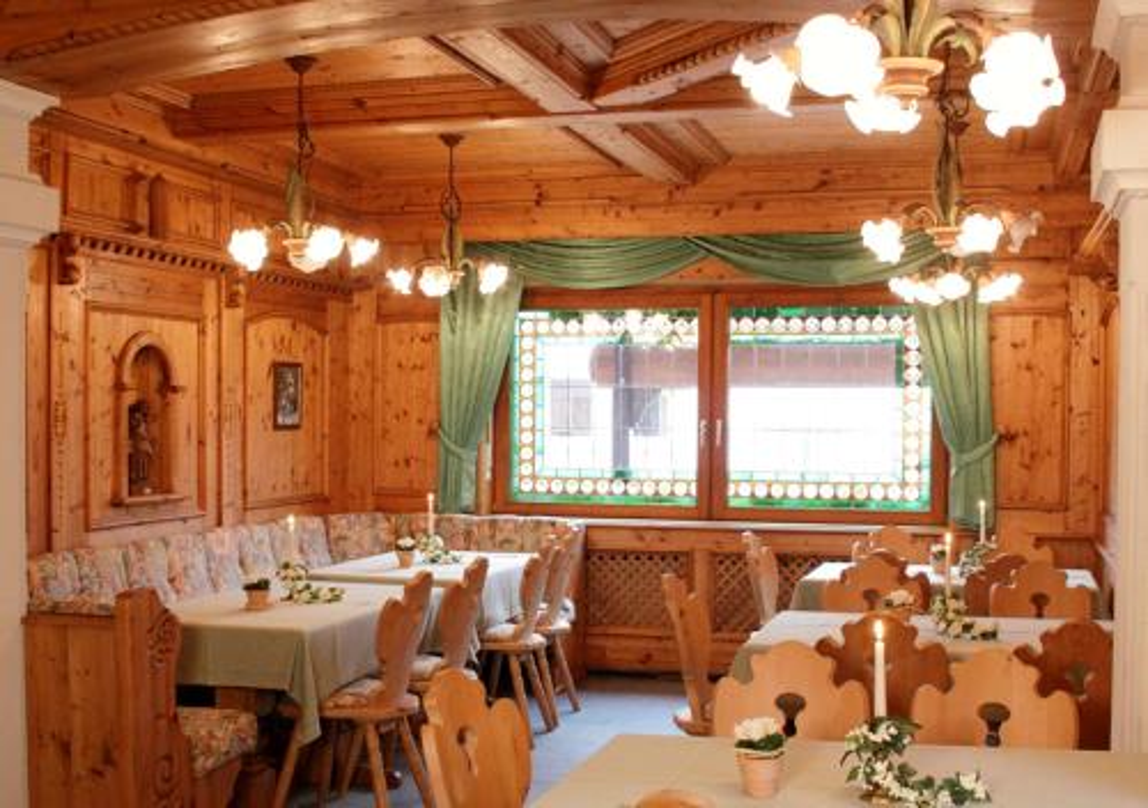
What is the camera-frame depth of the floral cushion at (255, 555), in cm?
791.0
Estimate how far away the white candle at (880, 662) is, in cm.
299.4
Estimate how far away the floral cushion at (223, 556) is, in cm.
761.3
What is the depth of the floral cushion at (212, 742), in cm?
528.9
